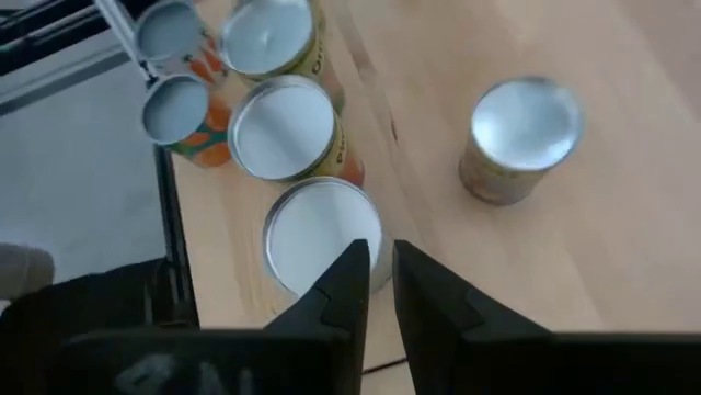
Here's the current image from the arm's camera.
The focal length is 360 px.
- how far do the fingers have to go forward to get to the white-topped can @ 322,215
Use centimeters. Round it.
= 8
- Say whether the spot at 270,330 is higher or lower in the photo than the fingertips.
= lower
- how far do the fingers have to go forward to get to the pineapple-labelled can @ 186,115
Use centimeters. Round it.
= 19
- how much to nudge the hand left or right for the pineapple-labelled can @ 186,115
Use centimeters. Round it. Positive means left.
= 14
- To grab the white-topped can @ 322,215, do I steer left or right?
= left
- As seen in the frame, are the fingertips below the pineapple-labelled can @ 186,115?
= yes
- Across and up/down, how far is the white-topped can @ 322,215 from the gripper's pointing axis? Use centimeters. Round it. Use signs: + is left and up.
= (3, -2)
